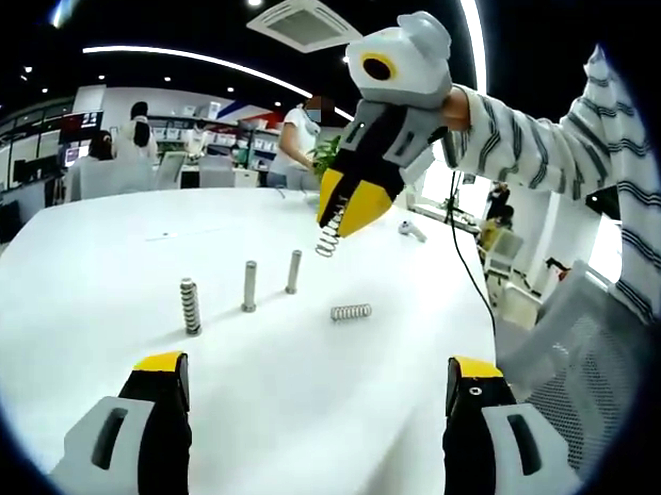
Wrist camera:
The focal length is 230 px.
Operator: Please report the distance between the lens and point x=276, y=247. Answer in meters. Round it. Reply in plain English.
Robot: Somewhere near 0.44 m.
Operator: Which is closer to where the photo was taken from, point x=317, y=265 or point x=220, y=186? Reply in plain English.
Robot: That would be point x=317, y=265.
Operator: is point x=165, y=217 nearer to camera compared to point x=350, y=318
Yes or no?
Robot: No.
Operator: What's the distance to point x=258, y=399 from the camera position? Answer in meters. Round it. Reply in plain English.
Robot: Its depth is about 0.14 m.
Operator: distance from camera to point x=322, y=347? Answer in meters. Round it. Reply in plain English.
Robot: 0.21 m.
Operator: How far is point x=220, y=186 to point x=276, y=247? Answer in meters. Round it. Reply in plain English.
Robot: approx 2.21 m
